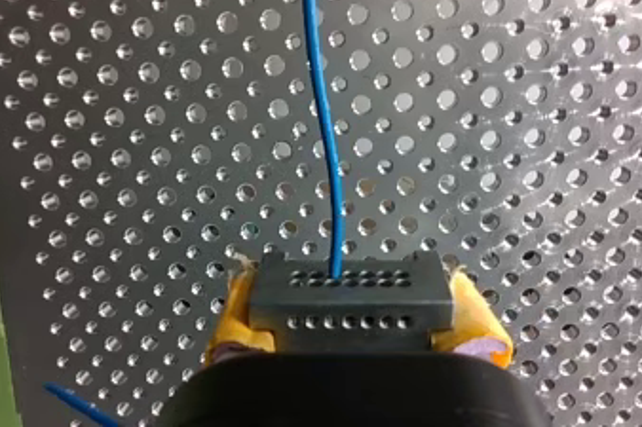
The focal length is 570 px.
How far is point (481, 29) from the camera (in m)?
0.258
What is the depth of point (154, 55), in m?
0.269
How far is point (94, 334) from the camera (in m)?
0.309
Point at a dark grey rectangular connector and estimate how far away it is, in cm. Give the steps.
Location: (375, 310)
Endpoints: (249, 302), (451, 302)
Span in pixels = 451 - 249 = 202 px
Real span ~ 4.1 cm
Distance from the camera = focal length * real span / span in pixels = 570 * 4.1 / 202 = 11.6 cm
